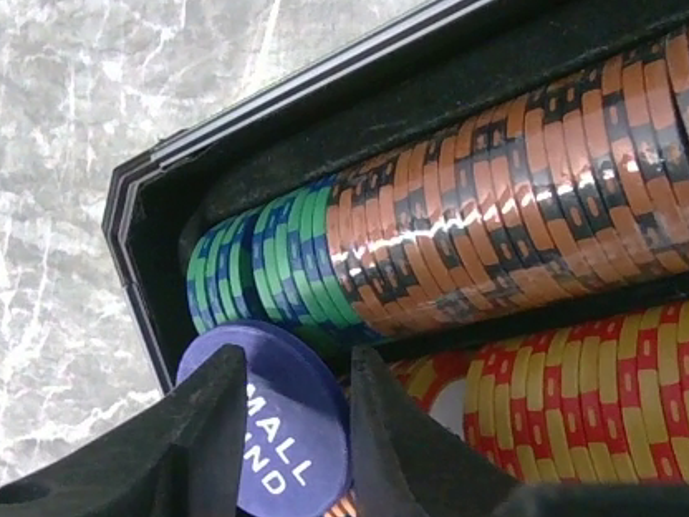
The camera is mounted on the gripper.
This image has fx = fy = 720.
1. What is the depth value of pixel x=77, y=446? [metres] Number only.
0.285
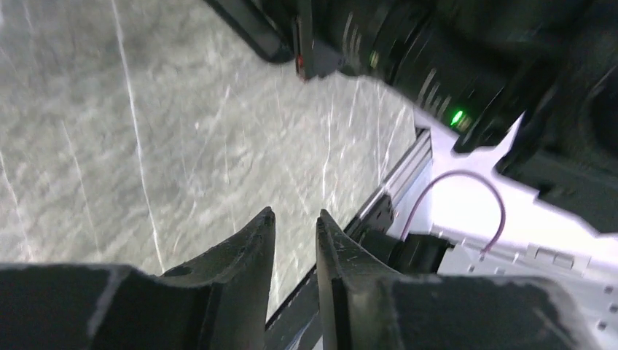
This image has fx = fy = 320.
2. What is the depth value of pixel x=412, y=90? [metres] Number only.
0.161
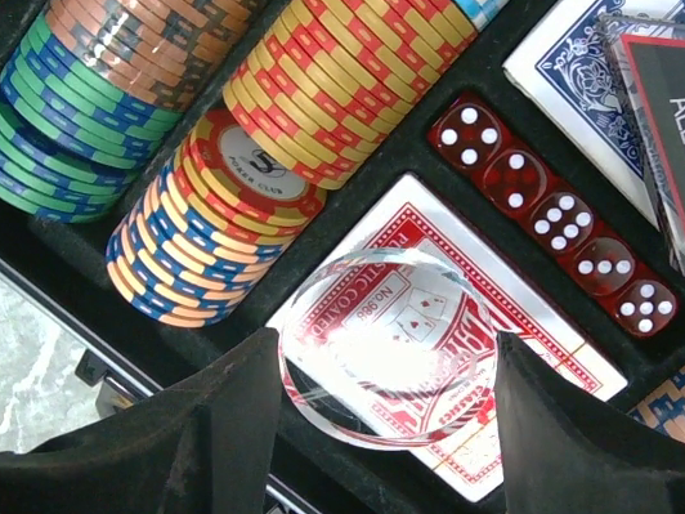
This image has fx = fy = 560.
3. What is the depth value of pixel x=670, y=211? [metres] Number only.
0.137
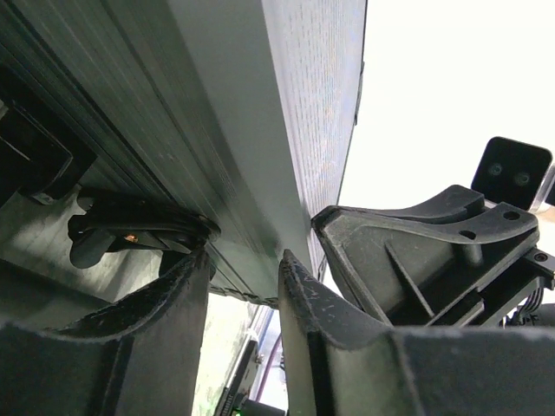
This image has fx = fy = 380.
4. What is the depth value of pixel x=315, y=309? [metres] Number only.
0.086
